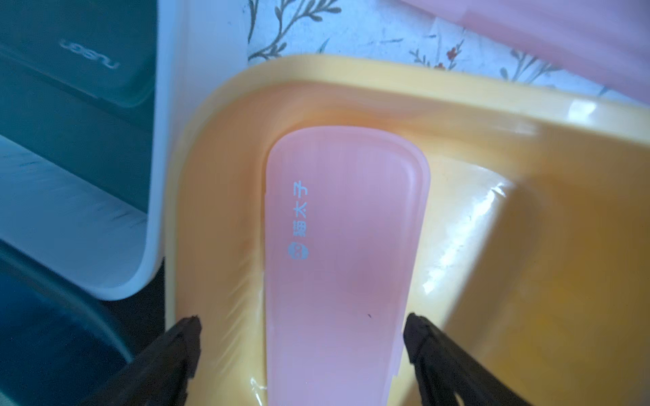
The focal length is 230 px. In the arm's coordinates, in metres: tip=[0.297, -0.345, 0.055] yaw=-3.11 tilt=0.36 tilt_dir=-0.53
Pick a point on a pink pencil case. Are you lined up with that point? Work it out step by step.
Pink pencil case: pixel (345, 229)
Spot straight below the gripper: (326, 283)
Error right in the image ≈ 0.009 m
Error up in the image ≈ 0.031 m
Image right, in the arm's axes = (cos(yaw), sin(yaw)) = (cos(-3.11), sin(-3.11)) = (-1.000, -0.032)
Image up, in the arm's axes = (-sin(yaw), cos(yaw)) = (0.032, -1.000)
Move = error right × image right + error up × image up = 0.009 × (-1.000, -0.032) + 0.031 × (0.032, -1.000) = (-0.008, -0.031) m
Target = tip + move = (0.297, -0.345) + (-0.008, -0.031) = (0.289, -0.376) m
Distance to move = √((-0.008)² + (-0.031)²) = 0.032 m
Lined up (within 0.02 m)? 0.032 ≥ 0.02, so no
